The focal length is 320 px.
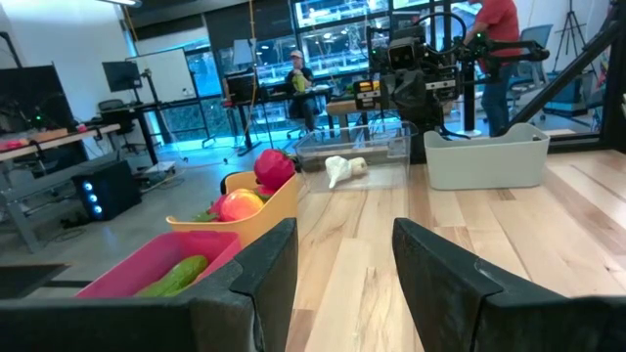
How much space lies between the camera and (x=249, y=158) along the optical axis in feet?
14.203

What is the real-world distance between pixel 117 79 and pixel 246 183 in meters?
4.163

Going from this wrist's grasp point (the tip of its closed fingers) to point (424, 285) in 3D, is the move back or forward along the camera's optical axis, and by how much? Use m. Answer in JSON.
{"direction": "back", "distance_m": 0.029}

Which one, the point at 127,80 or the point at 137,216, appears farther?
the point at 127,80

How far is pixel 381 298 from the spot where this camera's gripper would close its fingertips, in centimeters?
26.3

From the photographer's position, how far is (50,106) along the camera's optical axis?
3024mm

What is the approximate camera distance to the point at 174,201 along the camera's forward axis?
137.39 inches

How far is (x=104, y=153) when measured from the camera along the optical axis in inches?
154.18

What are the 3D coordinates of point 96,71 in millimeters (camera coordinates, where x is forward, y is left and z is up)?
(4108, 2880, 1412)

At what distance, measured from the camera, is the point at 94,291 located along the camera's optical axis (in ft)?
1.100

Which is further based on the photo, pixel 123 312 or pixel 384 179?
pixel 384 179

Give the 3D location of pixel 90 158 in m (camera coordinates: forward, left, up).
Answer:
(3.777, 2.716, 0.249)

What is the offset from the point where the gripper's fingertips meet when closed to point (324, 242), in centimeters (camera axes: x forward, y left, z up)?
(36.4, -0.2, -7.4)

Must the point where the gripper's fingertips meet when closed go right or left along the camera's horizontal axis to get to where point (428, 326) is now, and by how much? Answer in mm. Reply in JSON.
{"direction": "right", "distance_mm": 19}

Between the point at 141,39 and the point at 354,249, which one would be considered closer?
the point at 354,249

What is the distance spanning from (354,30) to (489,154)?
3.704 metres

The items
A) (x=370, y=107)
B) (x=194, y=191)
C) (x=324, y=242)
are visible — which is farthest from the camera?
(x=194, y=191)

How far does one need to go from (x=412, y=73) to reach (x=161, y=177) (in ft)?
14.034

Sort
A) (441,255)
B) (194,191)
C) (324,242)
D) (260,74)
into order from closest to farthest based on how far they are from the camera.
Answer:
(441,255) < (324,242) < (194,191) < (260,74)

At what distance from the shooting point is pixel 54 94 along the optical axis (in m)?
3.062

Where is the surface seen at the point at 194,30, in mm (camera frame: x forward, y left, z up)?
(4218, 1635, 1996)

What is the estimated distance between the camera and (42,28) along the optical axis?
3663mm

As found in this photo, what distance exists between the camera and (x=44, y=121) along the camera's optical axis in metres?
2.987

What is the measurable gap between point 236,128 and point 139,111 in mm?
1248

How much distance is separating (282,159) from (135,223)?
313.1 cm

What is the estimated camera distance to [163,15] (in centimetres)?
421.9

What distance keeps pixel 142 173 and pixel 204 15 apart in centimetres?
223.6
